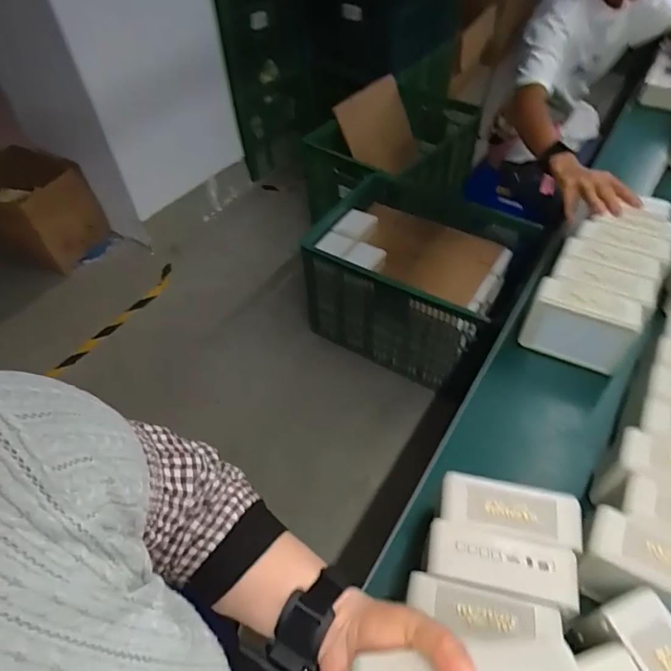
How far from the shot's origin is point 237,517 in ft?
1.183

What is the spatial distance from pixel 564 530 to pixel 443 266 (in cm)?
116.6

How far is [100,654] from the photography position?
7.96 inches

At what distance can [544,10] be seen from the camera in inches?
46.31

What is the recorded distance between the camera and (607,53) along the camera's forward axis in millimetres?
1306

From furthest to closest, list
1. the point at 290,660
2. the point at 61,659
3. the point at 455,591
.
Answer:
the point at 455,591 → the point at 290,660 → the point at 61,659

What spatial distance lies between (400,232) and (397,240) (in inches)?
1.91

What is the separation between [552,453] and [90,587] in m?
0.642

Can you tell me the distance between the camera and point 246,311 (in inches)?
75.93

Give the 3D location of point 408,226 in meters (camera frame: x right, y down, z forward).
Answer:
(0.257, -0.380, 1.667)

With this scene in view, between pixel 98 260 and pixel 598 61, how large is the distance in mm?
1984

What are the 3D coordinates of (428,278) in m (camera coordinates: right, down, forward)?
(0.304, -0.185, 1.548)

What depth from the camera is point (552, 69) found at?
41.11 inches

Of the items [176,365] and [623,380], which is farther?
[176,365]

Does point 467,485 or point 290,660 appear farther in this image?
point 467,485

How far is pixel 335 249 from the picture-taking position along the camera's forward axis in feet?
4.921

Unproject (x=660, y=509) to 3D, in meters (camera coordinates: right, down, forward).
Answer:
(0.328, 0.176, 0.481)

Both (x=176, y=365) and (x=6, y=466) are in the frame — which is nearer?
(x=6, y=466)

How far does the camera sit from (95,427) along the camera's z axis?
0.801 feet

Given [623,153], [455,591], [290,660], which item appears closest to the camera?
[290,660]

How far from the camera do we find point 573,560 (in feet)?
1.493

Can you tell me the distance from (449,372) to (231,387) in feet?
2.989

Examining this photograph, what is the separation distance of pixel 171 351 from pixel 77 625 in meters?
1.877
